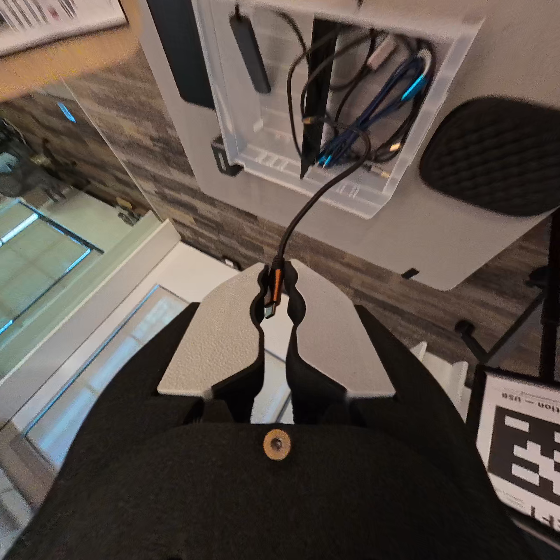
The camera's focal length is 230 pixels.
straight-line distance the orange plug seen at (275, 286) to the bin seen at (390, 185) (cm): 34.2
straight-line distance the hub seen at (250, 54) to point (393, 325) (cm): 239.2
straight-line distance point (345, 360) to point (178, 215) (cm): 325.4
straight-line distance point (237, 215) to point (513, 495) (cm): 218.7
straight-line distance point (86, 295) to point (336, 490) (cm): 380.1
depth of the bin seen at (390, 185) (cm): 37.4
